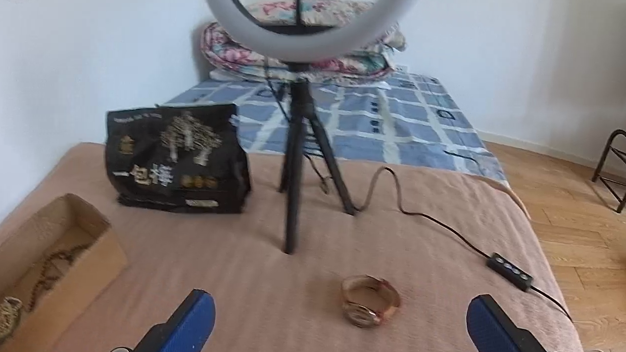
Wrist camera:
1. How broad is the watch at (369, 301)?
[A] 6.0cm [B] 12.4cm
A
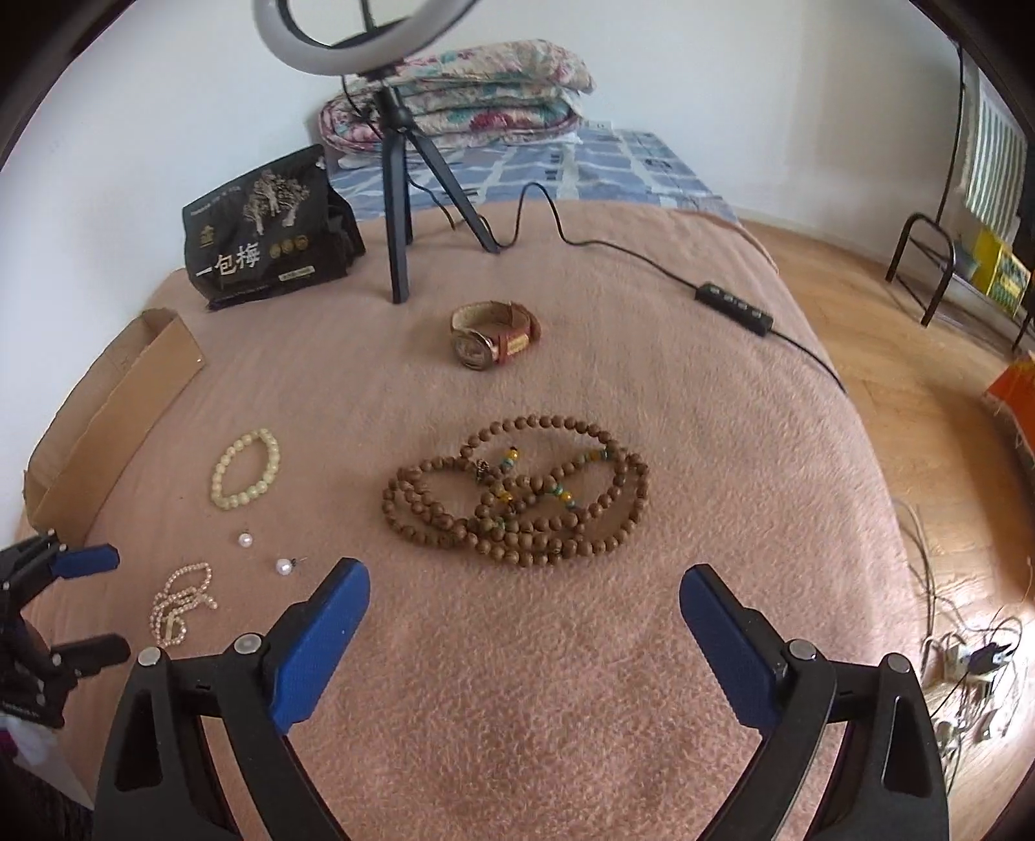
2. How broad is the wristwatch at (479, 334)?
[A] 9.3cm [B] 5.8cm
B
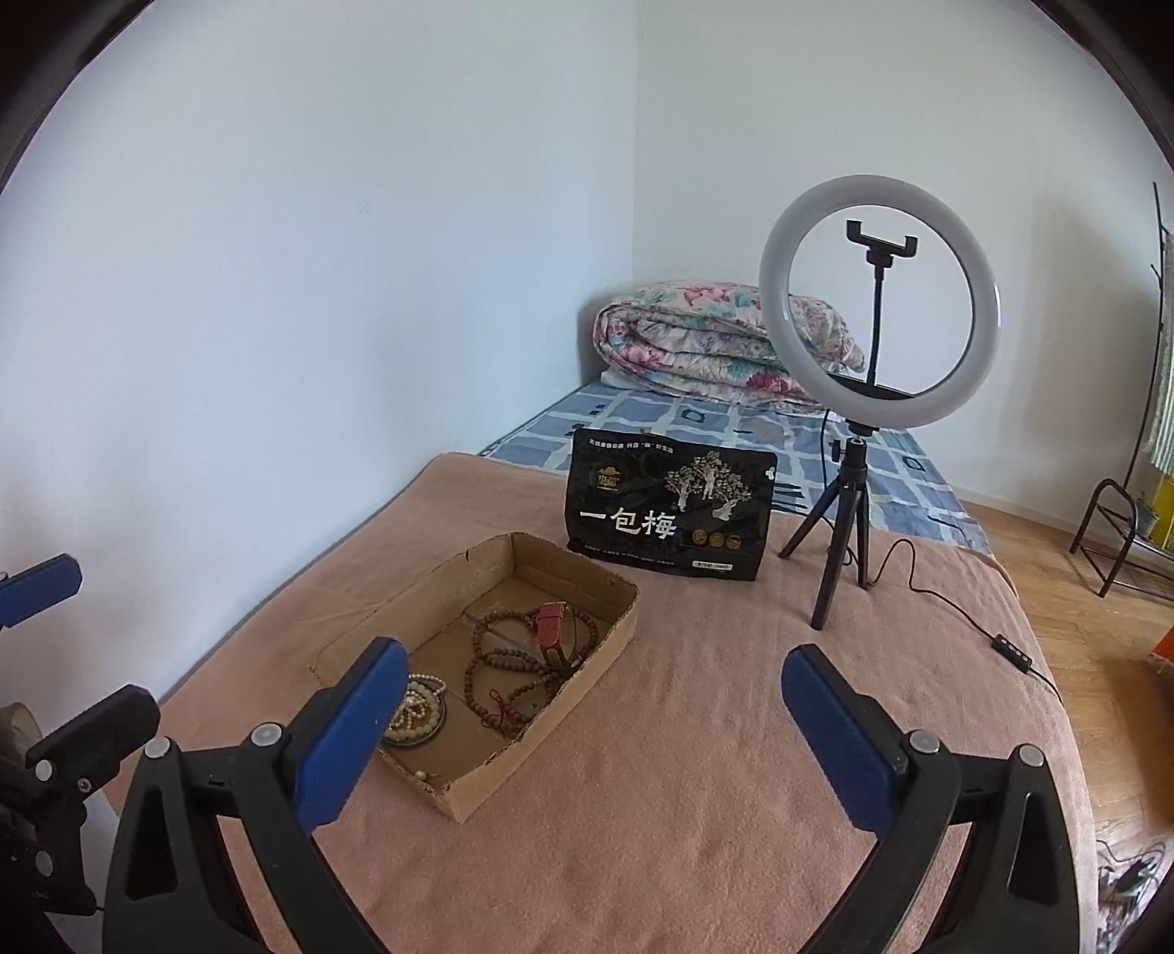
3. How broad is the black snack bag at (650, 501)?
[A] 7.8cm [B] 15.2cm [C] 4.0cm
B
